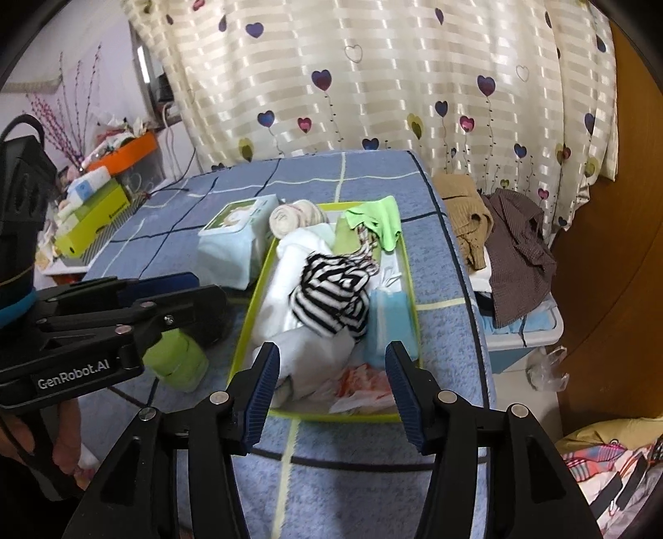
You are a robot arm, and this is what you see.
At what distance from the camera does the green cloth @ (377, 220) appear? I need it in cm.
29.6 cm
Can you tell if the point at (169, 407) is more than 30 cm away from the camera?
no
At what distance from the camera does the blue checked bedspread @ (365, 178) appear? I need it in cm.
46.7 cm
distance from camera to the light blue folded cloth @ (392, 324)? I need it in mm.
197 mm
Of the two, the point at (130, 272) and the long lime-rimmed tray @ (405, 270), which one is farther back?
the point at (130, 272)
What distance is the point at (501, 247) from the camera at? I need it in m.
0.568 m
